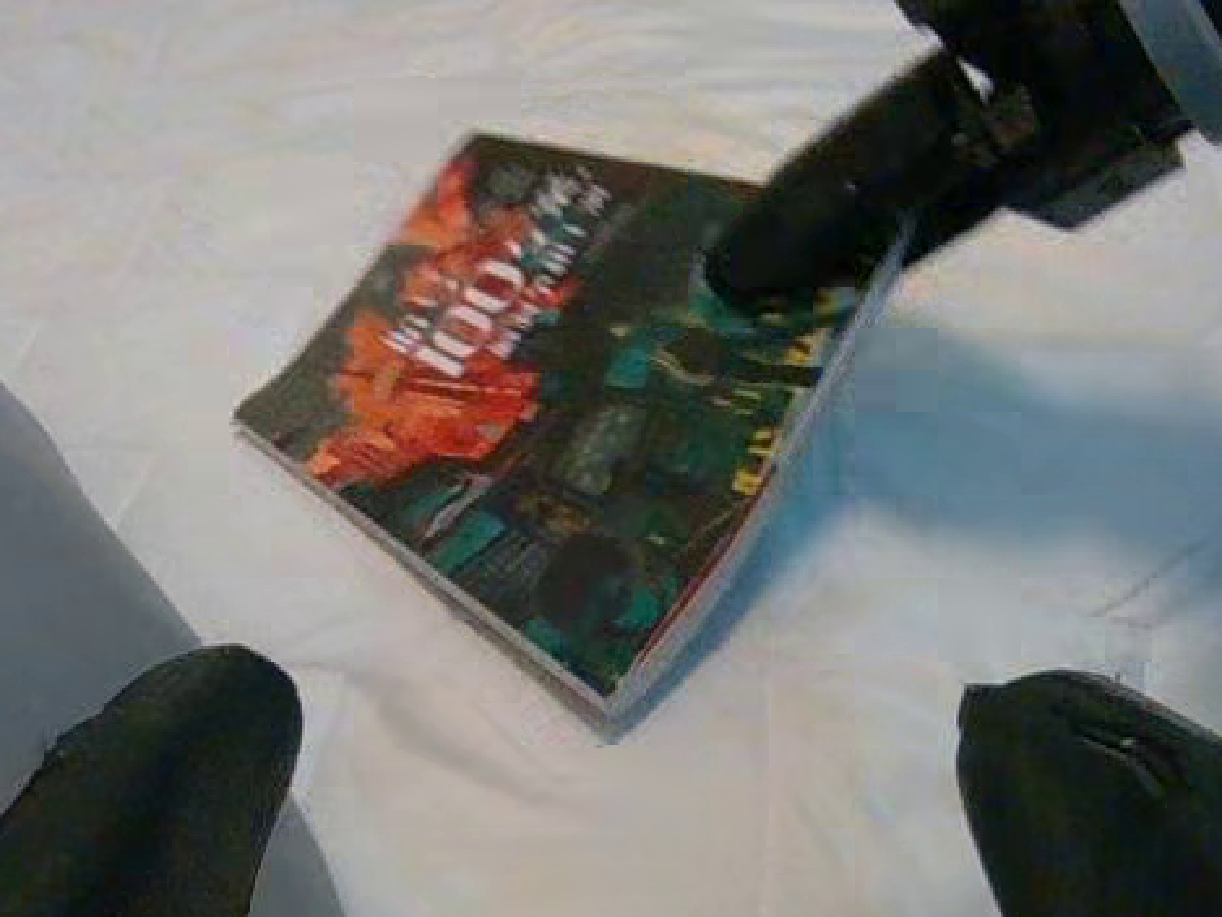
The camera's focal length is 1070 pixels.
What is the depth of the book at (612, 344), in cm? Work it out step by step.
True size ~ 15.5 cm
Opposite edges: (421, 577), (746, 183)
Size in pixels = sqrt((746 - 421)**2 + (577 - 183)**2) = 511 px
Depth = focal length * true size / size in pixels = 1070 * 15.5 / 511 = 32.5 cm
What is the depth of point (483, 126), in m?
0.517
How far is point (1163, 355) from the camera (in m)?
0.359
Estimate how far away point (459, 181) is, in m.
0.401
